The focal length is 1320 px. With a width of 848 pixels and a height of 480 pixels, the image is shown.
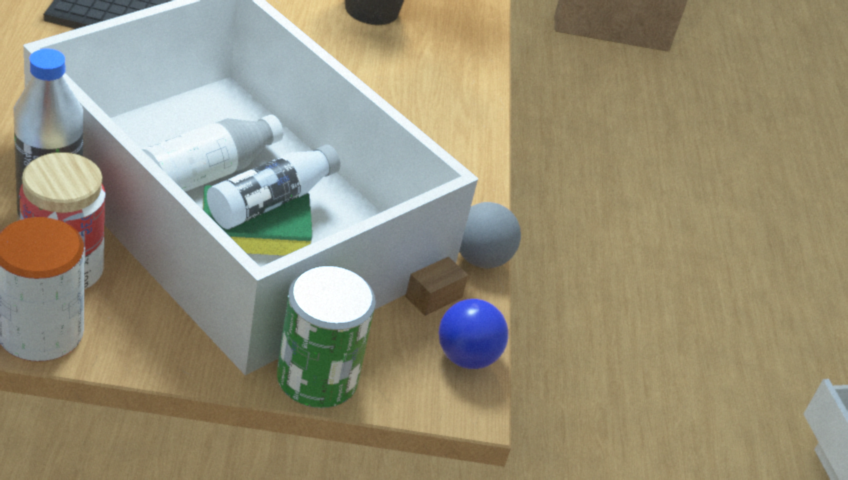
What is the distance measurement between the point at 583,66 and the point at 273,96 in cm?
200.3

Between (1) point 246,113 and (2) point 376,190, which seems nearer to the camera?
(2) point 376,190

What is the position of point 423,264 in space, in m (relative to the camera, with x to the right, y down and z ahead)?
(0.000, 0.024, 1.286)

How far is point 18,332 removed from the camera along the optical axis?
112.7 cm

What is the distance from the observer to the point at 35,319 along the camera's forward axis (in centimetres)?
111.5

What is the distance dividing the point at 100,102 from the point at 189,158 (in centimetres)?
14.6

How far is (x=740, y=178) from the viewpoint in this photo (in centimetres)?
311.6

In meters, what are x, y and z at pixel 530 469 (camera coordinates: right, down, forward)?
(0.190, 0.409, 2.359)

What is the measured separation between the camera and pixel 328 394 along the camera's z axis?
1.156m

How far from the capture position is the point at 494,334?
1201 millimetres

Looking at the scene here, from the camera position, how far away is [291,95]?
56.04 inches

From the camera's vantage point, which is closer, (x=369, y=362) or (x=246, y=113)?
(x=369, y=362)

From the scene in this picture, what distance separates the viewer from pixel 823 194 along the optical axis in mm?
3127

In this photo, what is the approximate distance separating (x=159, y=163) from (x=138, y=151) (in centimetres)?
9.3

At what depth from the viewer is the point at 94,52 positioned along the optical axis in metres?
1.339

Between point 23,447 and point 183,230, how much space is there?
3.870ft

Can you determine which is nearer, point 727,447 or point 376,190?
point 376,190

